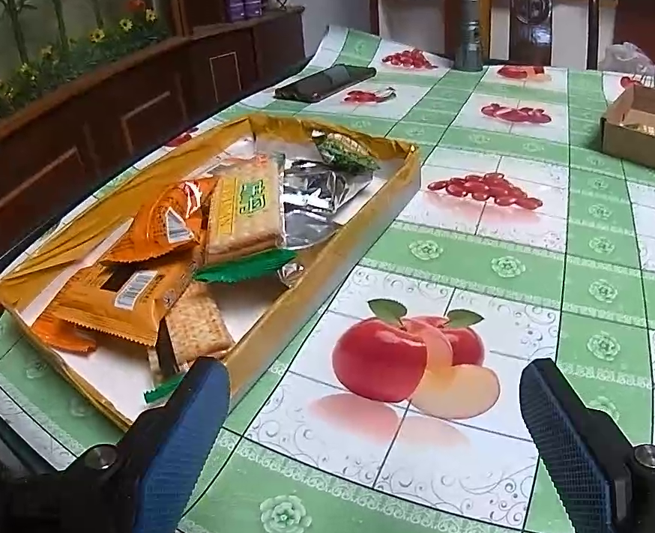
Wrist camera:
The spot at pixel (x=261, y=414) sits 22.2cm from the camera.
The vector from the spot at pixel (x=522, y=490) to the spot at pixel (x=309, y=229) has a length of 19.9cm.
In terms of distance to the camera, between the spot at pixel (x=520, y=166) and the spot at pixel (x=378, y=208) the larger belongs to the spot at pixel (x=520, y=166).
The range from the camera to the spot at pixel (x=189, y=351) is 23.0cm.
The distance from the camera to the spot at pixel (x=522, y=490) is 17.1cm.
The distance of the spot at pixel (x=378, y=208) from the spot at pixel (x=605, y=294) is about 16.2cm.
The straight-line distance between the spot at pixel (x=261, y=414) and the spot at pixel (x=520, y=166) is 31.9cm.
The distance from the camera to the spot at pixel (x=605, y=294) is 25.6cm.
